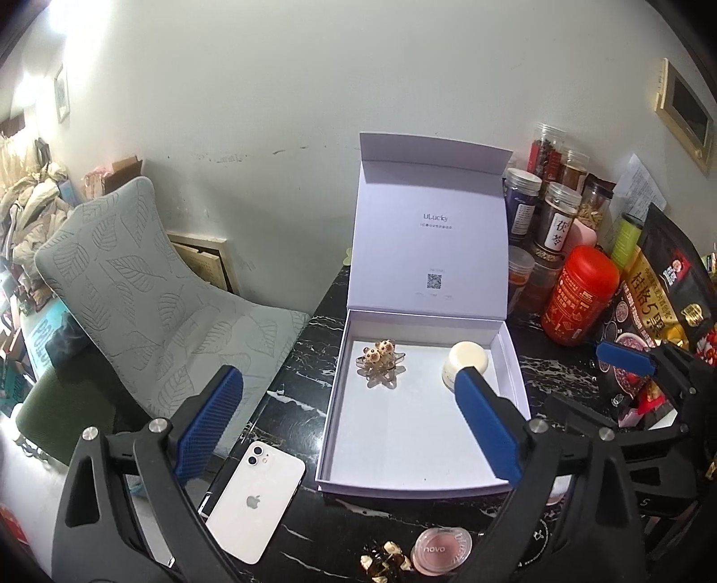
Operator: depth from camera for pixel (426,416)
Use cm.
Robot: 30.1 centimetres.
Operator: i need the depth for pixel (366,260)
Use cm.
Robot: It's roughly 37.0 centimetres from the lens.
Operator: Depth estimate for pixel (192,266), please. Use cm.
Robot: Maybe 89.0 centimetres.
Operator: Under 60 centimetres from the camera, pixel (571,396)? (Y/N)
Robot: Y
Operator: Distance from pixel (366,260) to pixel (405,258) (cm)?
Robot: ~5.2 centimetres
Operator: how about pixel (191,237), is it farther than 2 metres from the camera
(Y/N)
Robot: N
